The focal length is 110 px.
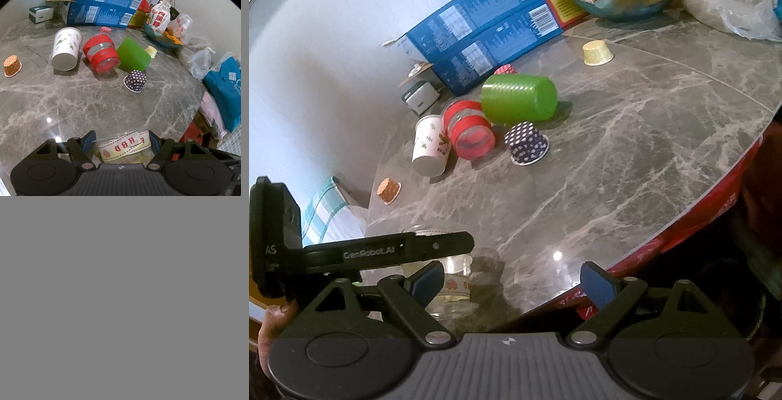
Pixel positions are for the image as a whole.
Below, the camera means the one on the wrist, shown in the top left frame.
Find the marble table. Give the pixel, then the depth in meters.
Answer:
(105, 105), 0.205 meters

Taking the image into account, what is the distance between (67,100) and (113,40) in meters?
0.29

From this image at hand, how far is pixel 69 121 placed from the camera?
16.5 centimetres

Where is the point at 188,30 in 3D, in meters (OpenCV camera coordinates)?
(0.353, -0.391, 0.396)

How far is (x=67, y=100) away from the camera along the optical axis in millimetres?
181

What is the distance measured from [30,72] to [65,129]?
152mm

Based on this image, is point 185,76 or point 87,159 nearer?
point 87,159

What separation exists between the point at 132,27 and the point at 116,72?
18.62 inches

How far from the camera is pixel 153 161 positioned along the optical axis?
63 mm

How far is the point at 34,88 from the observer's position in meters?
0.16

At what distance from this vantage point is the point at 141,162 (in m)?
0.17

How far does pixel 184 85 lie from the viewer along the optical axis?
0.39m

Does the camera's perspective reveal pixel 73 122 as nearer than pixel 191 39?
Yes

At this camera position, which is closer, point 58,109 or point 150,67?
point 58,109

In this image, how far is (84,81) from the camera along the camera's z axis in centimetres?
21.4

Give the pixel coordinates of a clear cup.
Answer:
[125, 146]

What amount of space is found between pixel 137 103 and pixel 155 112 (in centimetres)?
4.8

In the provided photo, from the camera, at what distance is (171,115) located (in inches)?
10.33

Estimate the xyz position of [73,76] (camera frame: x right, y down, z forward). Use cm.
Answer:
(-9.5, -6.2, 21.0)
